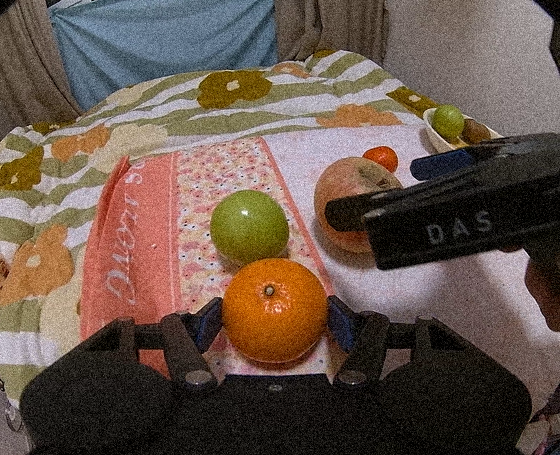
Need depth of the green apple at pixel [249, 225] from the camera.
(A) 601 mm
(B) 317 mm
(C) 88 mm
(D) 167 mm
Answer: (D) 167 mm
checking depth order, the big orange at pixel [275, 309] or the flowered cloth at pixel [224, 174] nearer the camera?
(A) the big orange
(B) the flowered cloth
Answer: (A) the big orange
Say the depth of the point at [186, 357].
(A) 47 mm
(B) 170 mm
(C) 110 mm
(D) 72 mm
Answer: (D) 72 mm
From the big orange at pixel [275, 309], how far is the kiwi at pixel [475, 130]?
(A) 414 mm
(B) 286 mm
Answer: (A) 414 mm
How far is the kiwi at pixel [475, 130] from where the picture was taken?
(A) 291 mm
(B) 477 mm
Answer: (A) 291 mm
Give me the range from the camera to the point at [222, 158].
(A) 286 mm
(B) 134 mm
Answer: (A) 286 mm
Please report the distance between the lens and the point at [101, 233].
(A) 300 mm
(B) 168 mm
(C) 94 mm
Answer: (B) 168 mm
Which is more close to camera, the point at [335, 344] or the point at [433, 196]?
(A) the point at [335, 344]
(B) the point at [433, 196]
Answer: (B) the point at [433, 196]
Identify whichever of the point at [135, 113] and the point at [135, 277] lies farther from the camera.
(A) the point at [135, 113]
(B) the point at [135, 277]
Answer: (A) the point at [135, 113]
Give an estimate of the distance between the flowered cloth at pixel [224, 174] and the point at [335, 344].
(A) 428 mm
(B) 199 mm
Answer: (B) 199 mm
